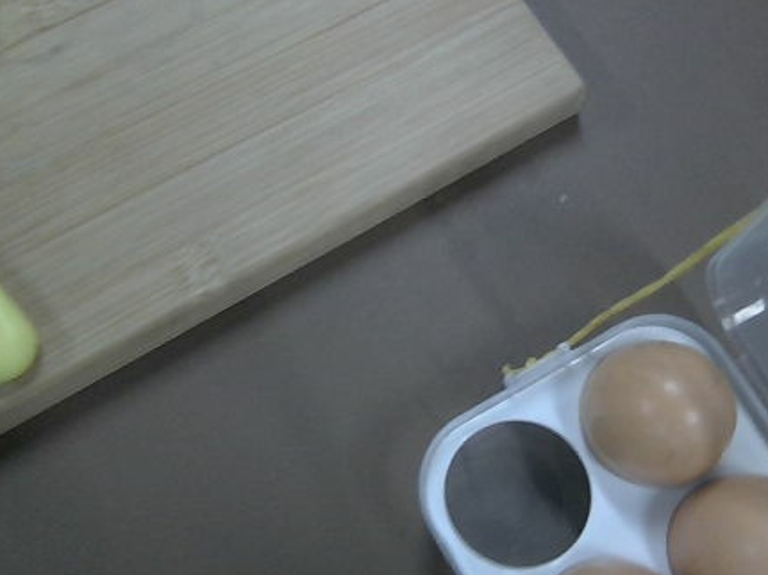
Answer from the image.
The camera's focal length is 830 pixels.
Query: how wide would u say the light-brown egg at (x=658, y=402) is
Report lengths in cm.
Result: It's about 4.2 centimetres across.
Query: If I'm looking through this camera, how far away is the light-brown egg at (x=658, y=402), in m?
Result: That's 0.219 metres.
